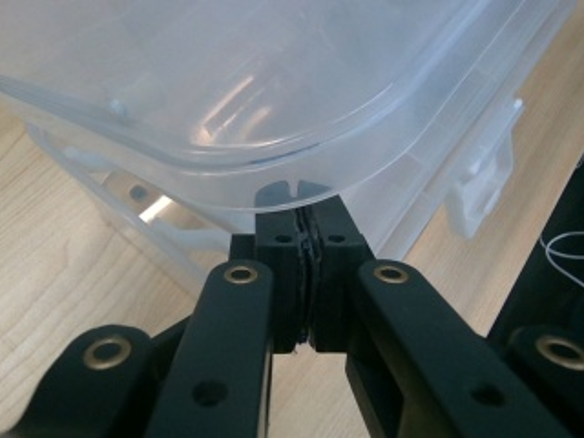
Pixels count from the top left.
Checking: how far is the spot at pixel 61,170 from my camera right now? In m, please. 0.273 m
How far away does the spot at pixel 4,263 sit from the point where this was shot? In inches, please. 9.6 in
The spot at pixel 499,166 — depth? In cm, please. 26.1 cm
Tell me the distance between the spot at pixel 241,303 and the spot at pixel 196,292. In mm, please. 198 mm
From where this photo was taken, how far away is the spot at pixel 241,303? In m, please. 0.069 m
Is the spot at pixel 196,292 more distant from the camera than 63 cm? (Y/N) N
